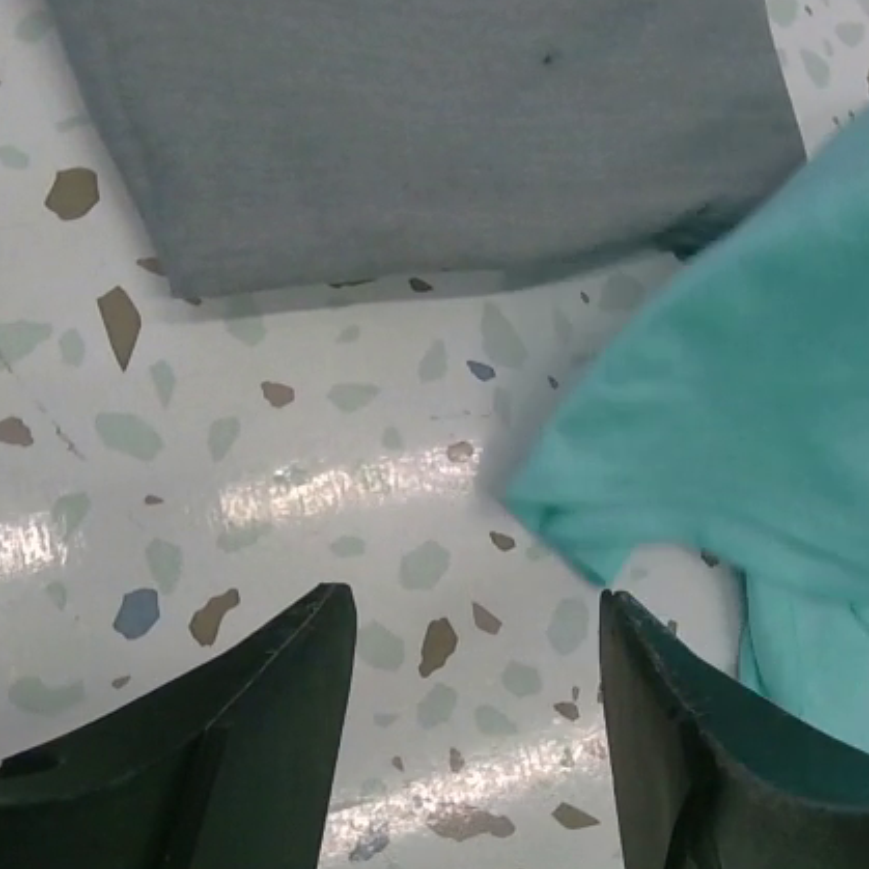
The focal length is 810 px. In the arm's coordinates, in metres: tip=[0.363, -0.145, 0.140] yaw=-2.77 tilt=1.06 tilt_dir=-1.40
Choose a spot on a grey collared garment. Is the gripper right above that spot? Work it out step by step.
Grey collared garment: at (310, 123)
Going straight down, the gripper lands at: (358, 610)
Gap right in the picture ≈ -0.027 m
Gap up in the picture ≈ 0.154 m
Picture right, in the arm's axes = (cos(yaw), sin(yaw)) = (cos(-2.77), sin(-2.77)) = (-0.932, -0.363)
Picture up, in the arm's axes = (-sin(yaw), cos(yaw)) = (0.363, -0.932)
Move = gap right × picture right + gap up × picture up = -0.027 × (-0.932, -0.363) + 0.154 × (0.363, -0.932) = (0.081, -0.134) m
New position = tip + move = (0.363, -0.145) + (0.081, -0.134) = (0.444, -0.279) m
Length of the move = √(0.081² + (-0.134)²) = 0.157 m
Lined up (within 0.02 m)? 0.157 ≥ 0.02, so no
